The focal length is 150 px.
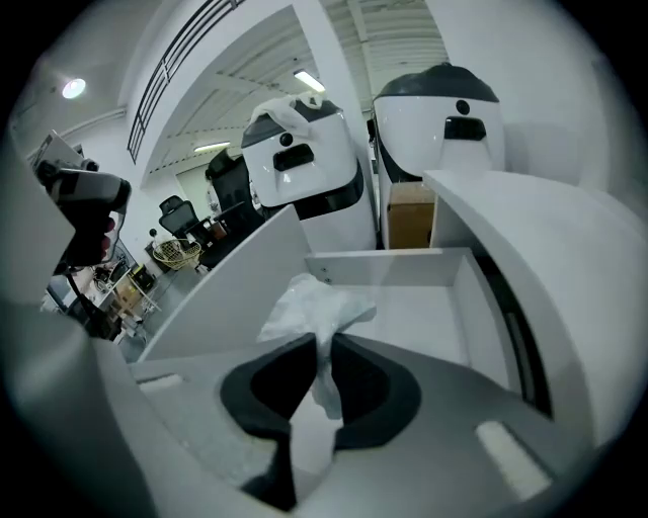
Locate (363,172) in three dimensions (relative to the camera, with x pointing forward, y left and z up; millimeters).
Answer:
(735, -211, 450)

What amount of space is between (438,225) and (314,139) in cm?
55.6

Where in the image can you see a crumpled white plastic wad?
(310, 309)

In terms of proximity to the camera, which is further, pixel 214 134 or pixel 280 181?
pixel 214 134

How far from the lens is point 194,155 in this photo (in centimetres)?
326.0

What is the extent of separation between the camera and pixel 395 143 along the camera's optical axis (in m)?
0.483

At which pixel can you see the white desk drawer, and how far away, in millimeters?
[446,304], 230 millimeters

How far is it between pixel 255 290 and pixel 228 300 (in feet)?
0.141

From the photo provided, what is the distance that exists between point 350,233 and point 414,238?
1.399 ft

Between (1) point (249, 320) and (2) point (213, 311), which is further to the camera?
(1) point (249, 320)

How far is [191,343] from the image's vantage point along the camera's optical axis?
0.117 m

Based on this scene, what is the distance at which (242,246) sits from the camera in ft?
0.605

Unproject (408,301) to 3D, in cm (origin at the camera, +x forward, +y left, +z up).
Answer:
(25.9, -15.8, -8.3)

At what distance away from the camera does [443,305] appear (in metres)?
0.230

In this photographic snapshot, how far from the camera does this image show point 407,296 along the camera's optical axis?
0.877 ft

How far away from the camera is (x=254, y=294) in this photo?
0.198 metres

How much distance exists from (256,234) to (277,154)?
0.537m

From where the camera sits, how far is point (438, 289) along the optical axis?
10.04 inches

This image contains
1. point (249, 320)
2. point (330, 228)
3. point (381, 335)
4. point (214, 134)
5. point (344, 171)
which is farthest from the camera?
point (214, 134)
